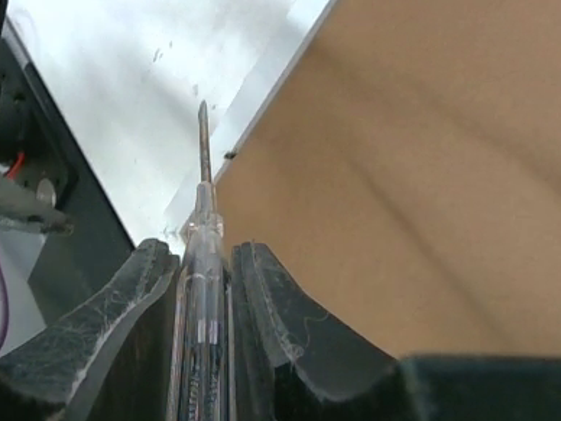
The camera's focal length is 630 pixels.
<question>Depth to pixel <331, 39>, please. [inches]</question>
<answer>11.1in</answer>
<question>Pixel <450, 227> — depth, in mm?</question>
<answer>250mm</answer>
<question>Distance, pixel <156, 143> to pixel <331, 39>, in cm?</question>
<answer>16.1cm</answer>
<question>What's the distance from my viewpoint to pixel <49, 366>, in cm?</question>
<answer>7.0cm</answer>
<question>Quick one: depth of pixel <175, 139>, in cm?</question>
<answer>38.8cm</answer>
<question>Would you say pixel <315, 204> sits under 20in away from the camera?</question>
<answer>yes</answer>
